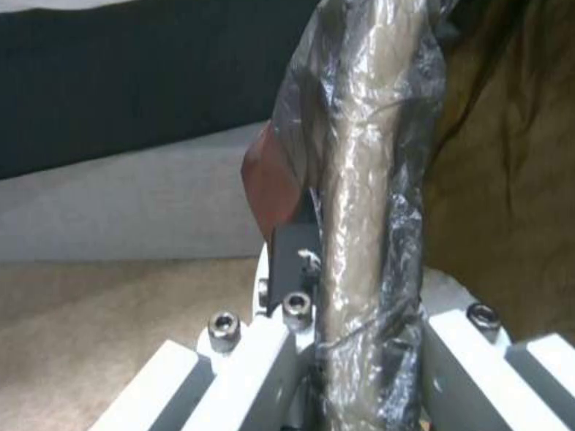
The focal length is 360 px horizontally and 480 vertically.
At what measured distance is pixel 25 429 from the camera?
0.421 m

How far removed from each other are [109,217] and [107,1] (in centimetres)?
21.4

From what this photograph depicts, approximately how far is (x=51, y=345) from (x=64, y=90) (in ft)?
0.975

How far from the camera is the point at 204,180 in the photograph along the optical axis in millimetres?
416

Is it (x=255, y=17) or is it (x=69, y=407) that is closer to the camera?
(x=255, y=17)

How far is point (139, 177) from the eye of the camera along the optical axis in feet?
1.293

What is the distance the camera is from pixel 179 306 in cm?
49.1

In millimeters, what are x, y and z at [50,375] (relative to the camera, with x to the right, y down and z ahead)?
(-309, 156, 450)

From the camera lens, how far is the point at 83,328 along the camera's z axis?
1.566 ft

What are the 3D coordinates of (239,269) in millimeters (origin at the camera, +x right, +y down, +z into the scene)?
(-71, 60, 525)

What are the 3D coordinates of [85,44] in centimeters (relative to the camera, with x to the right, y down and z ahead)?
(-16.5, -10.5, 28.6)

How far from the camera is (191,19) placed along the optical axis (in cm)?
31.4

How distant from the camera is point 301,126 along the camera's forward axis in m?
0.148

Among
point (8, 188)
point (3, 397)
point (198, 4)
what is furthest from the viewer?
point (3, 397)

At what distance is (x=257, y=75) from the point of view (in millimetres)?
380

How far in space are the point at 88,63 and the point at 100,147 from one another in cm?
7.3

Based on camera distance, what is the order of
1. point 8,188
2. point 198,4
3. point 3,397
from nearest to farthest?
point 198,4 < point 8,188 < point 3,397

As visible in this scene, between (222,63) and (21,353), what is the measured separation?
396 mm

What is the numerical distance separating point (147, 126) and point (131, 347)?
0.786ft

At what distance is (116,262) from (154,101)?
0.716ft

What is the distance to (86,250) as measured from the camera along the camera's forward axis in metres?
0.458

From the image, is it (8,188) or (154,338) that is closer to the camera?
(8,188)
